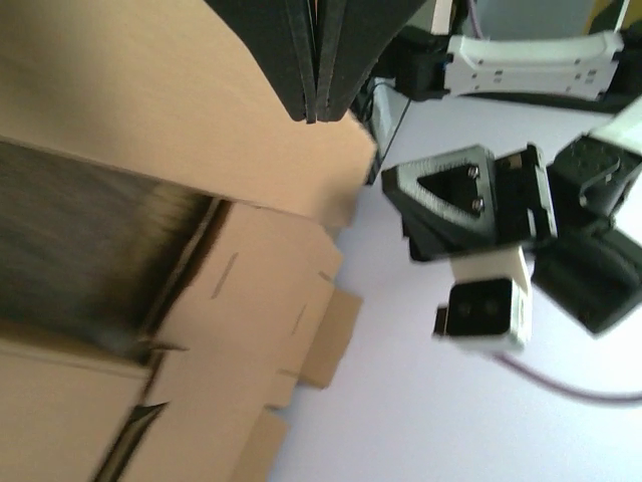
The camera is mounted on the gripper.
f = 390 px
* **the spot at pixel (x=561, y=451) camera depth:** 58cm.
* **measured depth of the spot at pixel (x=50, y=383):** 24cm.
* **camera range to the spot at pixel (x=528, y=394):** 62cm.
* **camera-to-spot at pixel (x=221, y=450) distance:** 56cm.
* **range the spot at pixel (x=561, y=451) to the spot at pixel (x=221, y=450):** 50cm.
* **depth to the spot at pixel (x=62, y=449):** 26cm.
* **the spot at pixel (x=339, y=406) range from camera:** 69cm.
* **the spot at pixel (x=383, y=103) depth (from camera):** 77cm.
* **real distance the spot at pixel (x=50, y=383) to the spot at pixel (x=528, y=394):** 65cm.
